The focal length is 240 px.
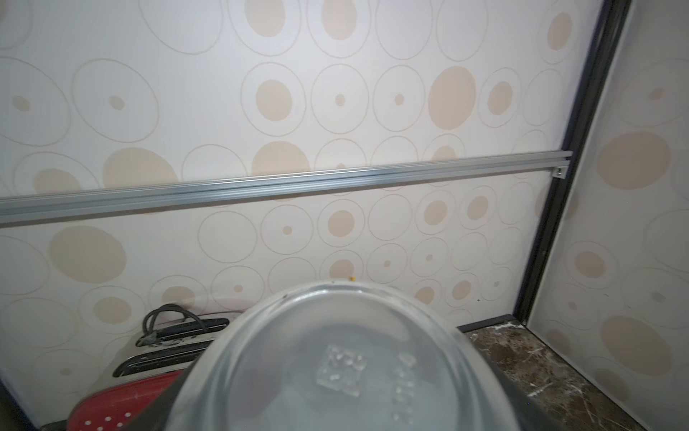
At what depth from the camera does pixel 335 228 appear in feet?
1.685

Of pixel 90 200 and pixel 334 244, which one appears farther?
pixel 334 244

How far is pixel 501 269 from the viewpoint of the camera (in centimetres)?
66.6

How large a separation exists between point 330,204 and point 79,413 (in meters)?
0.464

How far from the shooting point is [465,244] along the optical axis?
0.607 meters

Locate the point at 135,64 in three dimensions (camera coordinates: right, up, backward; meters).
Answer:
(-0.295, 0.203, -0.343)

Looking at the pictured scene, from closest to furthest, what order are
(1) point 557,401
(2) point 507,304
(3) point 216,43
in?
(3) point 216,43
(1) point 557,401
(2) point 507,304

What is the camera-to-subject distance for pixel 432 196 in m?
0.540

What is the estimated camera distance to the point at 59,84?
0.330 m

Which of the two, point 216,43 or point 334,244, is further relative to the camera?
point 334,244

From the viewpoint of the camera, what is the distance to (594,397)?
49.5cm

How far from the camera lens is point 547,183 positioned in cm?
59.8

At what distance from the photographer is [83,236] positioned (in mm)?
401

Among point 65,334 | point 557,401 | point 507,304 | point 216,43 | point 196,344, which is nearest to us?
point 216,43

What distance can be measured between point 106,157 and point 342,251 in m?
0.434

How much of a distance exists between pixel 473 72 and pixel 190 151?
0.534 metres

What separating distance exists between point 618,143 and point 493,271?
36.3 centimetres

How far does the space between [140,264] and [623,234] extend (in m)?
0.957

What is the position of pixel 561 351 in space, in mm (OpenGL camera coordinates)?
(583, -338, -635)

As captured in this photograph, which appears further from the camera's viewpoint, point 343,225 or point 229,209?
point 343,225

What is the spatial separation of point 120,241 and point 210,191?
0.608 ft

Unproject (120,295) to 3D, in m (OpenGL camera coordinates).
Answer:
(-0.415, -0.141, -0.450)

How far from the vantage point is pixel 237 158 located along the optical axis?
418 millimetres
